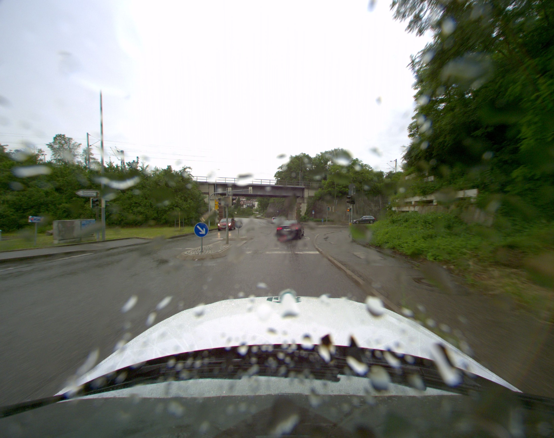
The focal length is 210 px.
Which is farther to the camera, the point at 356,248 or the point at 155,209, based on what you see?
the point at 155,209

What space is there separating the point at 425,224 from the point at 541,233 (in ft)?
16.1

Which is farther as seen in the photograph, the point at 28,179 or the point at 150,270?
the point at 28,179

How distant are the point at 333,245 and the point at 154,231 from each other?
2044 cm

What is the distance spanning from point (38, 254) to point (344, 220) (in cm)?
4186

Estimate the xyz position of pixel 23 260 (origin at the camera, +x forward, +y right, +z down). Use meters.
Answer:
(8.19, -10.16, 1.65)

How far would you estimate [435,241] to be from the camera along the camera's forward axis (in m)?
6.61

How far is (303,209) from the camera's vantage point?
158 ft

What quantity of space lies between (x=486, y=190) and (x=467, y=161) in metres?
3.01

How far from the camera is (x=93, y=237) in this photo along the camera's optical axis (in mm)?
13790

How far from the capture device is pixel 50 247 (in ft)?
33.9

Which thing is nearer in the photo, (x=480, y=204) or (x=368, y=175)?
(x=480, y=204)

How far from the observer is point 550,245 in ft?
13.8

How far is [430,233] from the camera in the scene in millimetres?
7691

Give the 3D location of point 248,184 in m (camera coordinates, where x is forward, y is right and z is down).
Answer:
(45.26, -7.04, -7.10)

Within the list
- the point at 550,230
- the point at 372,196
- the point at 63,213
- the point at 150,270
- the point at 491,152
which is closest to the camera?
the point at 550,230

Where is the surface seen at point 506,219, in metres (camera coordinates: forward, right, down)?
(6.19, 6.74, 0.06)

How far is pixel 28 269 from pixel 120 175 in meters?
33.7

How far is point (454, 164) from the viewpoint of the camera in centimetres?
1099

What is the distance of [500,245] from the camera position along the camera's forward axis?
481 cm

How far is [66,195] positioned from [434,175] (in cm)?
4407

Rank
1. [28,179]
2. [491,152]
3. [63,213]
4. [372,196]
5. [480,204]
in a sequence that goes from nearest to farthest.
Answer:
[480,204] < [491,152] < [63,213] < [28,179] < [372,196]

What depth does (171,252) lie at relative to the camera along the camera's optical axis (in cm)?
960
